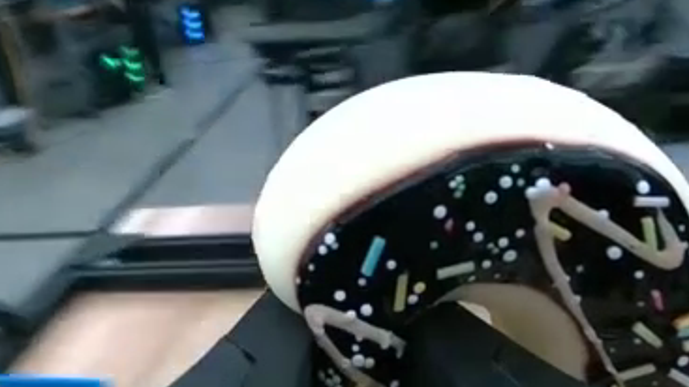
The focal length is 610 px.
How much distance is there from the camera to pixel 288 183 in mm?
87

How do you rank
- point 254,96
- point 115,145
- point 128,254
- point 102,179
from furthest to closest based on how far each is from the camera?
1. point 254,96
2. point 115,145
3. point 102,179
4. point 128,254

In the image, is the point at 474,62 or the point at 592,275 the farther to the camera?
the point at 474,62

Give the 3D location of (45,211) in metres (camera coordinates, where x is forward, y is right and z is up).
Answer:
(2.809, -1.443, -0.087)

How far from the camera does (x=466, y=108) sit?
84 mm

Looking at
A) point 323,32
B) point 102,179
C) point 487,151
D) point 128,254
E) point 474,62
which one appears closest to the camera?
point 487,151

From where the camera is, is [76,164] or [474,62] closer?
[474,62]

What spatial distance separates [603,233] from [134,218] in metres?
0.664

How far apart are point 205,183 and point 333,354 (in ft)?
9.533

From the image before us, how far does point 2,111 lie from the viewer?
379.4cm

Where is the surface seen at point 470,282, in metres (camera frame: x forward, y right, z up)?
(0.085, 0.017, -0.012)

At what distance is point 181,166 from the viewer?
3165 mm

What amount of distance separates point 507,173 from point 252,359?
0.039 metres

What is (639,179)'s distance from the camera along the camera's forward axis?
0.270 ft

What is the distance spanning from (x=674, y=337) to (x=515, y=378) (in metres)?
0.037

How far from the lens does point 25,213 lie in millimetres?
2814

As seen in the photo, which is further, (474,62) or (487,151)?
(474,62)

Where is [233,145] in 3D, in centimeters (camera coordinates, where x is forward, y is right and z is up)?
(334.6, -62.3, 26.7)

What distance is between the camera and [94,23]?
4133 millimetres

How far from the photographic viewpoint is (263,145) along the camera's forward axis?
3284mm

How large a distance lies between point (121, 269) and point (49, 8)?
402.9cm

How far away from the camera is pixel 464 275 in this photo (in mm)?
84

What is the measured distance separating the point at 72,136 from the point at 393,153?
4215 millimetres
